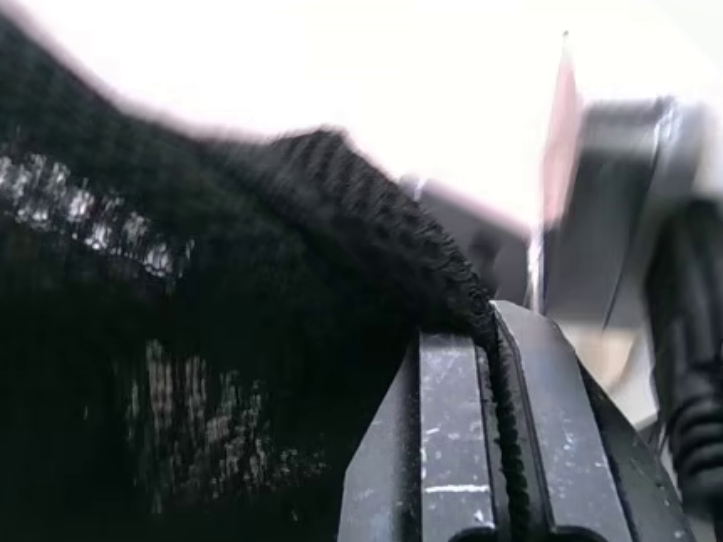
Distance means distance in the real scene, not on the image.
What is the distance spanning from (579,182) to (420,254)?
30mm

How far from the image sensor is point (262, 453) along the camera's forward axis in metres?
0.094

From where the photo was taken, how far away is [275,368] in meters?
0.087

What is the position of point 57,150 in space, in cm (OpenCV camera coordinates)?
(-3.7, -1.5, 8.4)

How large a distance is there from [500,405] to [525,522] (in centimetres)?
1.4

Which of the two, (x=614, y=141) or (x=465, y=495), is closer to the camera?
(x=465, y=495)

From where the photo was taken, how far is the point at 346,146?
89 millimetres

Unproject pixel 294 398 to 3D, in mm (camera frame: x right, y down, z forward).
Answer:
(-9, 17, 88)

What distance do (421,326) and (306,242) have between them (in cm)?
1.9

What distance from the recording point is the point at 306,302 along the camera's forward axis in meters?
0.082

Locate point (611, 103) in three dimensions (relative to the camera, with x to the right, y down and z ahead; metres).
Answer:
(0.034, -0.023, 0.087)

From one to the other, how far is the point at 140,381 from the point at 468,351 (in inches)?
1.90

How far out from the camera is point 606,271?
0.320 feet

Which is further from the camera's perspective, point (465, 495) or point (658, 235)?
point (658, 235)

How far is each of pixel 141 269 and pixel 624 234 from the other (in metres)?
0.067

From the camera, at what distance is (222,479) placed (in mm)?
98

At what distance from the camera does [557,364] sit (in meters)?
0.069

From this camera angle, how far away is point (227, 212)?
0.271 ft

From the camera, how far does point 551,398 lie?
0.064m
